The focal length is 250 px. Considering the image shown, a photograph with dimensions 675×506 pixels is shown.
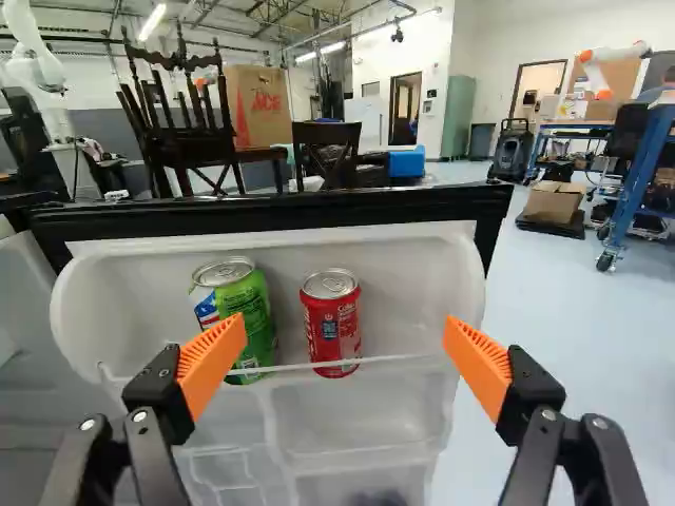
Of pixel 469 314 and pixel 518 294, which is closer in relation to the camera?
pixel 469 314

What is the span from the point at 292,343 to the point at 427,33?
24.835 ft

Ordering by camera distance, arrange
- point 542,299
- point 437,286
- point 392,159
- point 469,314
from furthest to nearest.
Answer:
point 392,159 > point 542,299 > point 437,286 > point 469,314

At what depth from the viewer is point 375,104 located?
21.152 ft

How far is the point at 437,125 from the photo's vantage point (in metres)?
6.070

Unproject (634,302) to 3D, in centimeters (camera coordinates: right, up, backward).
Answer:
(155.0, -21.3, -132.2)

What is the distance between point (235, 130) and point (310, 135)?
1.415 m

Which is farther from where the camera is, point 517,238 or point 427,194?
point 517,238

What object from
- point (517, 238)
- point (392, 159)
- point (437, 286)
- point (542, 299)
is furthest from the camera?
point (392, 159)

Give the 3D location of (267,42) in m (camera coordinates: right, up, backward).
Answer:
(-2.091, 5.723, -6.463)

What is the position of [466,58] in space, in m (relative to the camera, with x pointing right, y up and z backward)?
(2.713, 4.667, -5.676)

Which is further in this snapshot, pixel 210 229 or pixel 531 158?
pixel 531 158

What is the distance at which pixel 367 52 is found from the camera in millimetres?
6501

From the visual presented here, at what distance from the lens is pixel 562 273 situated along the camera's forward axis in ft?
5.244

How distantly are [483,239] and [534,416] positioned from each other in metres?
0.197

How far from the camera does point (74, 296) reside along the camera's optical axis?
213mm

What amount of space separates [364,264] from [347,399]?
0.209 m

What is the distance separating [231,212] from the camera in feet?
0.776

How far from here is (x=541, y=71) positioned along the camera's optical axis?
17.574 feet

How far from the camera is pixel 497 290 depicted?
1.470 metres

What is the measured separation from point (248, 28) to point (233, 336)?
862.8cm

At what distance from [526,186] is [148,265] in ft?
15.118

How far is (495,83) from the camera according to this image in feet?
19.183
